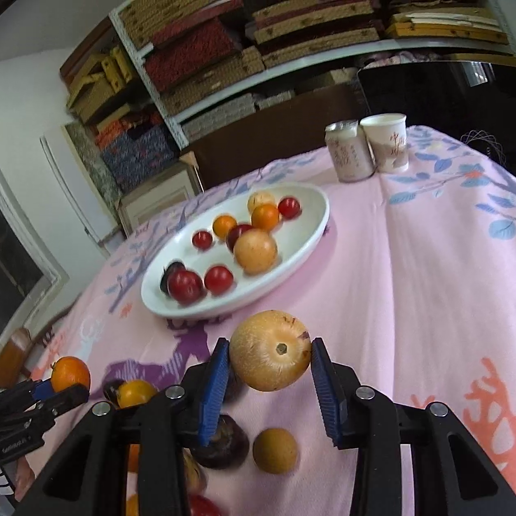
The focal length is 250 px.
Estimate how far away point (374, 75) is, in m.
0.69
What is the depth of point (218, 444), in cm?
13.0
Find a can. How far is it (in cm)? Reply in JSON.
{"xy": [347, 152], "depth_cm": 32.9}
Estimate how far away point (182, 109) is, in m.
0.99
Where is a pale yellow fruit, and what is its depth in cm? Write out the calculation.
Pixel: (269, 356)
Opposite edges: (232, 365), (308, 335)
Apparent size = sqrt((308 - 232)^2 + (365 - 335)^2) = 82 px
Actual size: about 3.9 cm
Depth = focal length * actual size / apparent size = 250 * 3.9 / 82 = 11.9 cm
